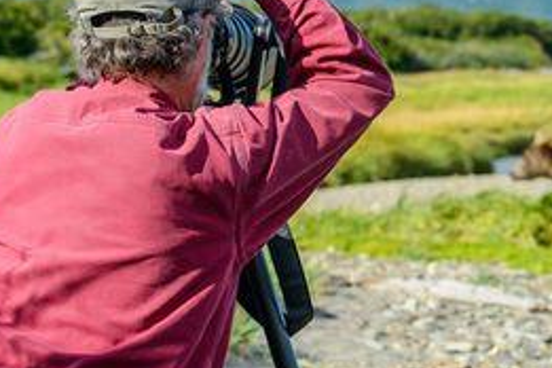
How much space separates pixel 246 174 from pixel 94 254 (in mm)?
308

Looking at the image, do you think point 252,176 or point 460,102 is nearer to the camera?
point 252,176

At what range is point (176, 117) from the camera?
283 cm

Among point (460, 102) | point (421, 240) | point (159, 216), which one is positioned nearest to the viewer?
point (159, 216)

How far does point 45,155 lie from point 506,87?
59241 mm

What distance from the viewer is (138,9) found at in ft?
9.27

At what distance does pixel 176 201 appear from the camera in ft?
9.08

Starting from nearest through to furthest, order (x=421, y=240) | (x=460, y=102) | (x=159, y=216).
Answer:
(x=159, y=216) → (x=421, y=240) → (x=460, y=102)

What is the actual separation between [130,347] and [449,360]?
609 centimetres

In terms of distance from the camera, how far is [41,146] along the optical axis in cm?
285

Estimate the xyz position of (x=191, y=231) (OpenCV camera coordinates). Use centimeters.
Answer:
(-15, 9, 278)

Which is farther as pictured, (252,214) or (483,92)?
(483,92)

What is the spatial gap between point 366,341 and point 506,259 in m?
4.38

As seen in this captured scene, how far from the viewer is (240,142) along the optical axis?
278 centimetres

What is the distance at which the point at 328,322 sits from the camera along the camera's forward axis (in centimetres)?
960

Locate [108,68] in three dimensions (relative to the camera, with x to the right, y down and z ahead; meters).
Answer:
(-0.31, -0.22, 2.90)

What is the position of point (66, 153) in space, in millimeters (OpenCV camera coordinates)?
(-381, -57, 2821)

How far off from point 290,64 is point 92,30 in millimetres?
416

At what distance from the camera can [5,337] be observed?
285 cm

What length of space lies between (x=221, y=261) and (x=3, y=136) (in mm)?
499

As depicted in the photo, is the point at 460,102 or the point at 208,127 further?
the point at 460,102

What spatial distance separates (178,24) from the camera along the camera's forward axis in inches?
112

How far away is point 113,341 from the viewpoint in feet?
9.12
